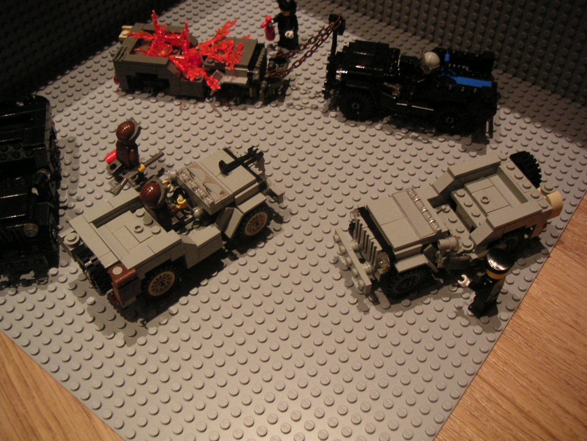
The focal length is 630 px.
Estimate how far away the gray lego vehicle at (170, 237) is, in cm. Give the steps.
Endpoints: (80, 268), (263, 152)
Physical size ≈ 12.2 cm
Size in pixels = √((263 − 80)² + (268 − 152)²) = 217 px
Depth = focal length × physical size / size in pixels = 630 × 12.2 / 217 = 35.4 cm
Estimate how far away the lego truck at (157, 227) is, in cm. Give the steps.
Endpoints: (82, 271), (263, 157)
Physical size ≈ 12.1 cm
Size in pixels = √((263 − 82)² + (271 − 157)²) = 214 px
Depth = focal length × physical size / size in pixels = 630 × 12.1 / 214 = 35.6 cm
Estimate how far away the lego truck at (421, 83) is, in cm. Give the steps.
Endpoints: (326, 64), (496, 89)
Physical size ≈ 11.7 cm
Size in pixels = √((496 − 326)² + (89 − 64)²) = 172 px
Depth = focal length × physical size / size in pixels = 630 × 11.7 / 172 = 42.9 cm
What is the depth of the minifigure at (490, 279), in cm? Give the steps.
Endpoints: (513, 258), (467, 309)
Physical size ≈ 3.6 cm
Size in pixels = √((513 − 467)² + (309 − 258)²) = 69 px
Depth = focal length × physical size / size in pixels = 630 × 3.6 / 69 = 32.9 cm
